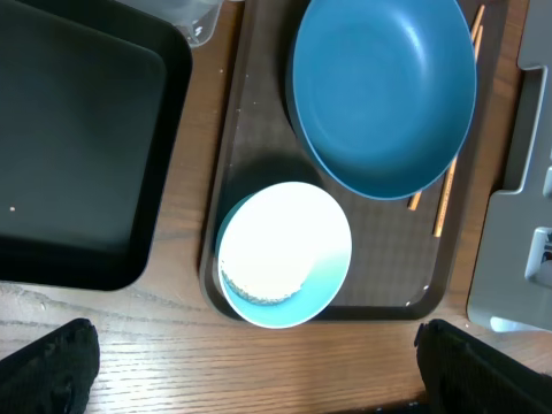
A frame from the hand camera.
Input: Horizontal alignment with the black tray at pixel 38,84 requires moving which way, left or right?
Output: left
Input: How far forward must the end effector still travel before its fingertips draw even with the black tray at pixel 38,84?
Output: 193 mm
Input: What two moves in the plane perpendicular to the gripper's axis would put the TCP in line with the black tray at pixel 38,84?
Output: 149 mm to the left; 36 mm up
